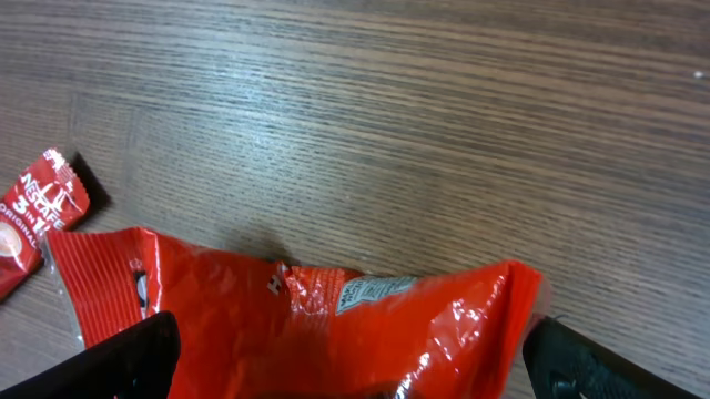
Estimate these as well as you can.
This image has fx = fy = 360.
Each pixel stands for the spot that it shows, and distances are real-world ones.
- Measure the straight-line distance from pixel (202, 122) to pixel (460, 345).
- Best guess: 128 millimetres.
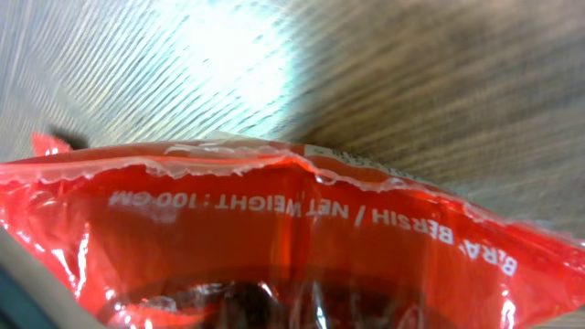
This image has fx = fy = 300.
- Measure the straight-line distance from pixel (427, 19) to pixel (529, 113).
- Best guess: 33 millimetres.
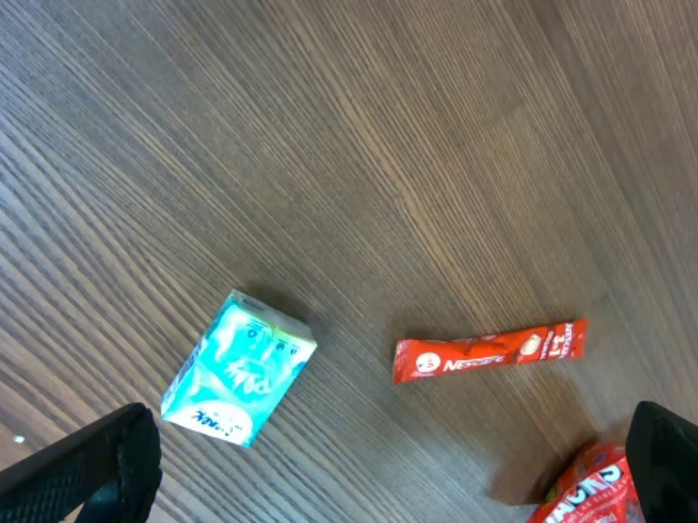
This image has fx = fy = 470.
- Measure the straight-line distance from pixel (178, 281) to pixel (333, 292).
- Best guess: 85 millimetres.
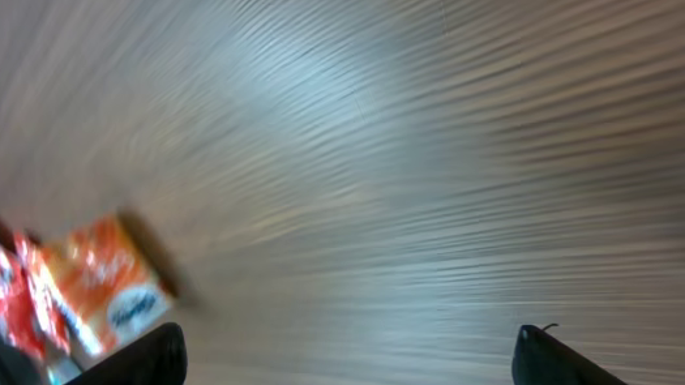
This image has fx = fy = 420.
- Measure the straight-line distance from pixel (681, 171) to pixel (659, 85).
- Best guess: 22 millimetres.
